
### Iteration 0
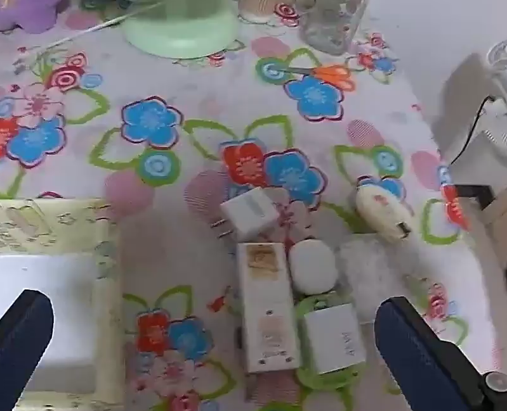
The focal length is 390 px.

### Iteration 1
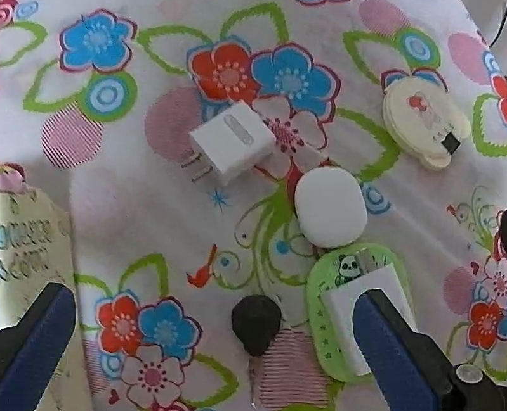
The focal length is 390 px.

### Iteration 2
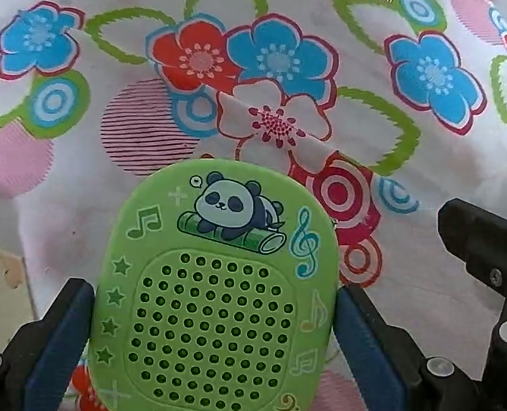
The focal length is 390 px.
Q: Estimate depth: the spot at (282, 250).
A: ~12.0 centimeters.
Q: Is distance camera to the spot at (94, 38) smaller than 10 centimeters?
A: No.
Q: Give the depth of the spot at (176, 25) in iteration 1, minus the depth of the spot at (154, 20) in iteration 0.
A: -18.5 centimeters.
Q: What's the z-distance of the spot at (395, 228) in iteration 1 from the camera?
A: ~27.1 centimeters.
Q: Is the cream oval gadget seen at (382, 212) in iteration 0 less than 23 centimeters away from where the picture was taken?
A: No.
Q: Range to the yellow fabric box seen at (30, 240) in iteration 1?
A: ~18.0 centimeters.
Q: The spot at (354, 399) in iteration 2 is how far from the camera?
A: ~18.7 centimeters.
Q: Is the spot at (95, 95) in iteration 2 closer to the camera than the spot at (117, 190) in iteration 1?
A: Yes.
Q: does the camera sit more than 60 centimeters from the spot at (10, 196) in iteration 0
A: No.
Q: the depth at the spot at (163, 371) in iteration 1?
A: ~23.2 centimeters.
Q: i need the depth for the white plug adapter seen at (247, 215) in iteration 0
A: ~37.4 centimeters.
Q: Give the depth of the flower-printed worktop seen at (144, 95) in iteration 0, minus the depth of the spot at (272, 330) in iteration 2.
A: 34.0 centimeters.
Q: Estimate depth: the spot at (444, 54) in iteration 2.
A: ~25.4 centimeters.
